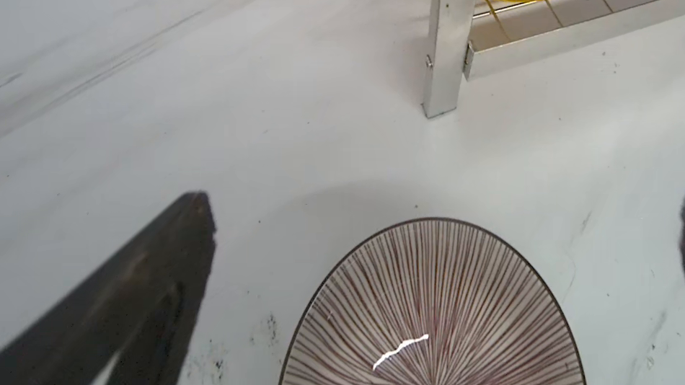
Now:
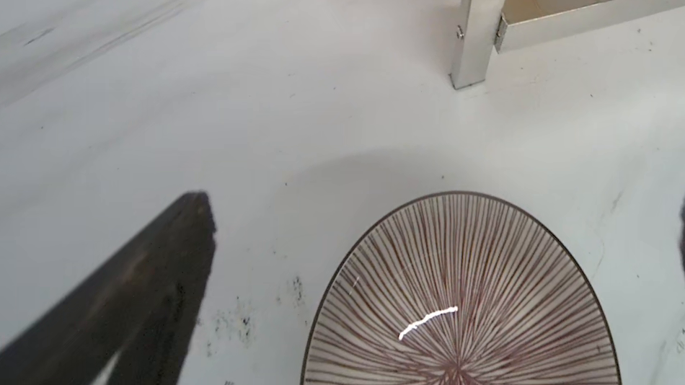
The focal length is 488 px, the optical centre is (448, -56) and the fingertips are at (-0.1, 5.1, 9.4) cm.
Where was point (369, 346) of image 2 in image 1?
[343, 379]
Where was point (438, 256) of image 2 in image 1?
[411, 283]
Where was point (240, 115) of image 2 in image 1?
[214, 153]
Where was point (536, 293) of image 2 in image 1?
[508, 316]
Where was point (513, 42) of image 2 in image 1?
[480, 69]
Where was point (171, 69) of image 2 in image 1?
[144, 110]
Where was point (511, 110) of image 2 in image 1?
[482, 136]
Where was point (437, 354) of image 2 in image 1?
[411, 384]
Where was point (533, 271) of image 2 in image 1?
[504, 294]
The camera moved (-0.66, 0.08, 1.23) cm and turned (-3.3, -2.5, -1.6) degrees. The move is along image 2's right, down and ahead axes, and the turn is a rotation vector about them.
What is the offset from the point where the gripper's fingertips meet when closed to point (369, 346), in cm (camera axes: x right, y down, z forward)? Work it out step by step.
In image 1: (343, 379)
Lens distortion: small
With the camera's turn undone = (343, 379) rotated by (3.3, 2.5, 1.6) degrees = (358, 325)
Disparity in y = 325 - 346 = -21 px
Pixels from centre = 325 - (-56) = 381 px
Depth = (focal length * move down - pixels from centre * move ahead) / disparity = (488 * 0.08 - 381 * 1.23) / (-21) = (39.04 - 468.63) / (-21) = -429.59 / (-21) = 20.5 cm
Right of the camera: about -3.3 cm
Down from the camera: about 15.9 cm
From the fingertips = (right, down, depth) - fingertips = (-3.3, 15.9, 20.5) - (-0.1, 5.1, 9.4) = (-3.2, 10.8, 11.1) cm
Between the fingers? no
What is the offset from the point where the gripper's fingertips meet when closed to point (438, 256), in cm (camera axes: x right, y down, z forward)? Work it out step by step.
In image 1: (411, 283)
Lens distortion: small
With the camera's turn undone = (411, 283) rotated by (3.3, 2.5, 1.6) degrees = (425, 241)
Disparity in y = 241 - 256 = -15 px
Pixels from centre = 241 - (-56) = 297 px
Depth = (focal length * move down - pixels from centre * move ahead) / disparity = (488 * 0.08 - 297 * 1.23) / (-15) = (39.04 - 365.31) / (-15) = -326.27 / (-15) = 21.8 cm
Right of the camera: about -0.4 cm
Down from the camera: about 13.1 cm
From the fingertips = (right, down, depth) - fingertips = (-0.4, 13.1, 21.8) - (-0.1, 5.1, 9.4) = (-0.3, 8.0, 12.4) cm
Between the fingers? no
